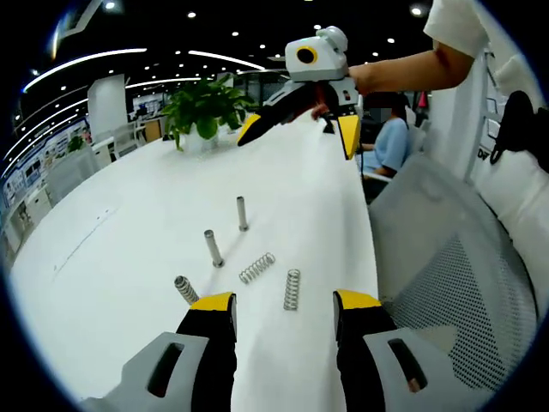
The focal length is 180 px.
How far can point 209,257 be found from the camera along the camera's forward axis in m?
0.243

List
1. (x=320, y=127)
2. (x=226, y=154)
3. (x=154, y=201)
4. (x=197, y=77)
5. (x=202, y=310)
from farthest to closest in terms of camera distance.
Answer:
(x=197, y=77)
(x=320, y=127)
(x=226, y=154)
(x=154, y=201)
(x=202, y=310)

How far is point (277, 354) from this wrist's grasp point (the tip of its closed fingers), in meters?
0.093

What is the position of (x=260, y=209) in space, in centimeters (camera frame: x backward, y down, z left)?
(-34.3, 0.3, 4.0)

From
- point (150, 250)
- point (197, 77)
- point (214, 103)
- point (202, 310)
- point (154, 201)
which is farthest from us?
point (197, 77)

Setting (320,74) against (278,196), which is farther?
(278,196)

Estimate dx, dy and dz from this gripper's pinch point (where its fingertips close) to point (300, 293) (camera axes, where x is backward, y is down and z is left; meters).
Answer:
(-0.088, 0.046, -0.020)

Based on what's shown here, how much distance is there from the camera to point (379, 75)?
22.5cm

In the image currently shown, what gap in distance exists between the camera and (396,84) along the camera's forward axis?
23.0cm

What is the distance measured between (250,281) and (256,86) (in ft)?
19.800

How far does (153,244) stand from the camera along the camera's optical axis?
9.91 inches

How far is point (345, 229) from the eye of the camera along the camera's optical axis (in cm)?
30.2

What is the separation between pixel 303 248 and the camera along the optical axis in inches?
10.48

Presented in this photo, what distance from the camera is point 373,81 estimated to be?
0.232 metres

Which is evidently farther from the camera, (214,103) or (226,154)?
(226,154)

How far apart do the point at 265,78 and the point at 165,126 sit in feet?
18.006

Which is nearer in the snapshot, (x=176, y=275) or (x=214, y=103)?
(x=176, y=275)

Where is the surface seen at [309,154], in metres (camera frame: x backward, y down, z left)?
(-0.624, -0.194, -0.099)

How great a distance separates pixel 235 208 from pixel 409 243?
0.318 metres

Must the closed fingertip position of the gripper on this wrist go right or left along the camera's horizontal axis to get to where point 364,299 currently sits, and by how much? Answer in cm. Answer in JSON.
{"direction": "right", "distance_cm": 4.2}

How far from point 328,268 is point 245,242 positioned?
0.129m

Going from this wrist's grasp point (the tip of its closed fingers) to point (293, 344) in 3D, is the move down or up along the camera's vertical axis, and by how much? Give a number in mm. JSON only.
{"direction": "down", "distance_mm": 83}

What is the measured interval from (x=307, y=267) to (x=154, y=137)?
4978mm

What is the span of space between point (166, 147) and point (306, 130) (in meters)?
0.789

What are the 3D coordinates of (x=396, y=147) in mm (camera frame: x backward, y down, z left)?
(-856, -354, -666)

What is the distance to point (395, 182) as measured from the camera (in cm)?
30.7

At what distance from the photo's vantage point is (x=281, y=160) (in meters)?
0.553
